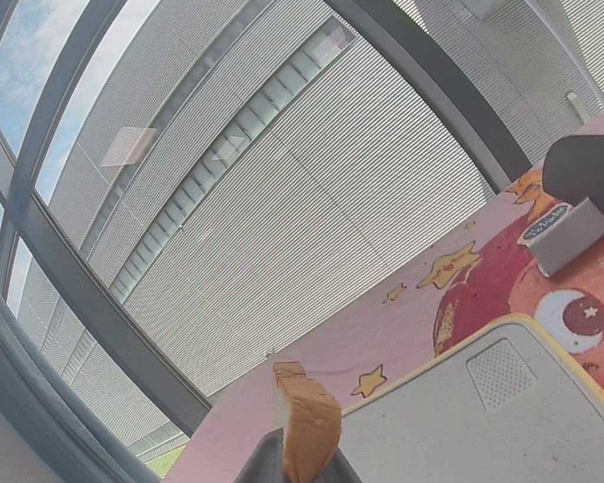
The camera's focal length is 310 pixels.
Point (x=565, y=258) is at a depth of 6.4 inches.
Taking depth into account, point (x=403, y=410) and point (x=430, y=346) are 2.5 inches apart.
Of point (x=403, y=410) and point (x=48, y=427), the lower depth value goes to point (x=403, y=410).
